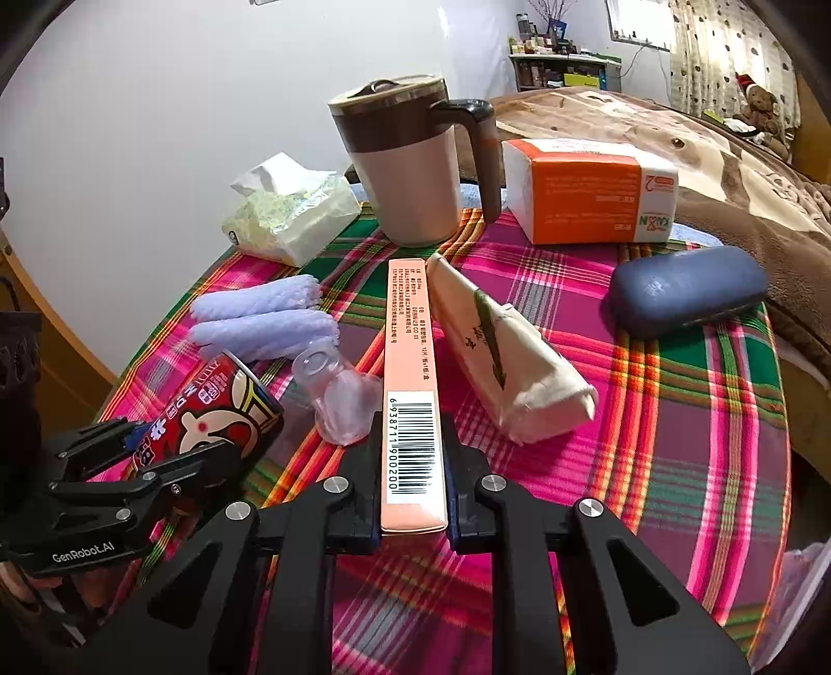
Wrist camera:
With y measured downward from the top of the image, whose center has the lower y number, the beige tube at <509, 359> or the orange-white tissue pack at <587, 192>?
the orange-white tissue pack
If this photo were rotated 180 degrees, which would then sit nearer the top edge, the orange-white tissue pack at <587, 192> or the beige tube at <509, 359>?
the beige tube
